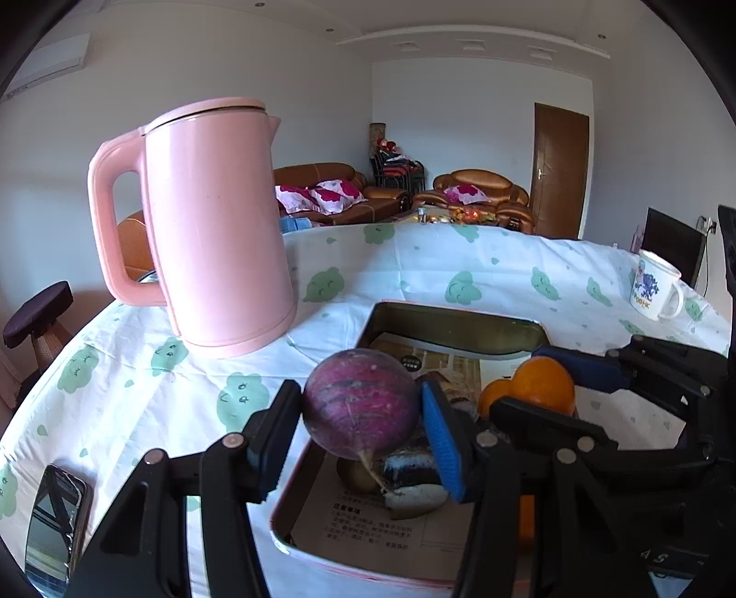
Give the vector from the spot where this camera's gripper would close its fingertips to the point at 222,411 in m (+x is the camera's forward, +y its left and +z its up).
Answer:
(0.057, 0.105, -0.039)

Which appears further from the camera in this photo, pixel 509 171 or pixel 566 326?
pixel 509 171

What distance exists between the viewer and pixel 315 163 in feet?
9.514

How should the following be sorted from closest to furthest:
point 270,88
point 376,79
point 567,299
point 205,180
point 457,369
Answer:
1. point 205,180
2. point 457,369
3. point 567,299
4. point 270,88
5. point 376,79

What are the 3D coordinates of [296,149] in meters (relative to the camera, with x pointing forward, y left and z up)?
(2.809, 0.745, 1.917)

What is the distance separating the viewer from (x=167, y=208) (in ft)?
0.574

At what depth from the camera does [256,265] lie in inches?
9.25

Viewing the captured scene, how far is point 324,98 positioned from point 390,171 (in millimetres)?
1435

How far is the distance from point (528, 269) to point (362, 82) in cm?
472.4

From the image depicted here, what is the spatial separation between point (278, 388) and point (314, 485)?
91 mm

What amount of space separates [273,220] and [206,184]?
80 mm

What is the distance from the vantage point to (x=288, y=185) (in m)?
2.487

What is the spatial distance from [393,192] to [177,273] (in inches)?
138.47

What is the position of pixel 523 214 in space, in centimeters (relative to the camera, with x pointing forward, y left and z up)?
(278.7, -193.9, 118.9)

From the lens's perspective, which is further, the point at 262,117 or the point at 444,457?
the point at 262,117

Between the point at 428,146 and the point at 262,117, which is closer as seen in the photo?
the point at 262,117

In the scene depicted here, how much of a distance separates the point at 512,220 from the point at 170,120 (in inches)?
135.68

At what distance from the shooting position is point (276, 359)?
0.242 meters

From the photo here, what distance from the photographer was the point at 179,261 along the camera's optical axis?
19.9 cm

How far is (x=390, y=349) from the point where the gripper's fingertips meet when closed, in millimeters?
117

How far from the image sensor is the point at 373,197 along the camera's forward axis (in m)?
3.267

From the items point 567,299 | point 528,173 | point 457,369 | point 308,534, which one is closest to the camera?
point 308,534

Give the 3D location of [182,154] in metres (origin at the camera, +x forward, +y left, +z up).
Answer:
(0.157, 0.135, 0.122)

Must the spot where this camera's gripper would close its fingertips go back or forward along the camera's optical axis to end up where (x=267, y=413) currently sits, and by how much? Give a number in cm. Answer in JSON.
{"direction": "back", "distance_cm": 3.9}

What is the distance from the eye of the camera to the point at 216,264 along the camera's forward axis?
0.688 ft

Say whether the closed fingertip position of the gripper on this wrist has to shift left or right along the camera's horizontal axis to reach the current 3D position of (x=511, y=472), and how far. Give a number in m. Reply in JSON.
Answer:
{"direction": "right", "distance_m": 0.041}

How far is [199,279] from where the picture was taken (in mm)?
210
